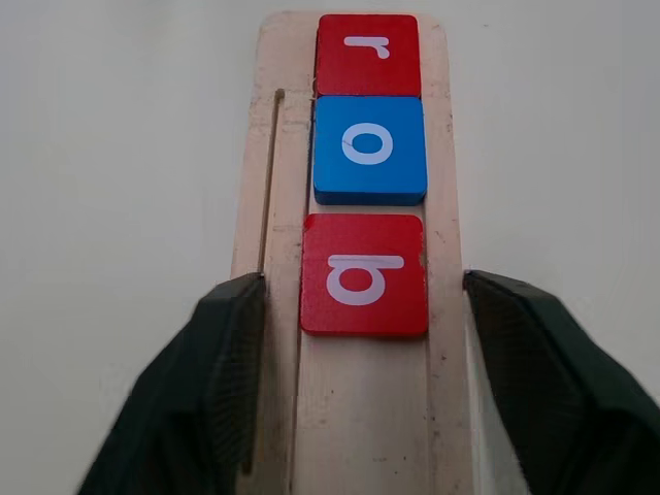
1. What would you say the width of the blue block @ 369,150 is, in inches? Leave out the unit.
1.1
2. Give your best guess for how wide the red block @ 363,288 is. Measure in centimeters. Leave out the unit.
2.9
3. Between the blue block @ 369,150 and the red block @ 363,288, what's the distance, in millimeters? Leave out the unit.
37
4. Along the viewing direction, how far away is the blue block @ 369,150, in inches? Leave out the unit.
4.2
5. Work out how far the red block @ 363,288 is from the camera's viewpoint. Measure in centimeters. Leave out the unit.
9.6
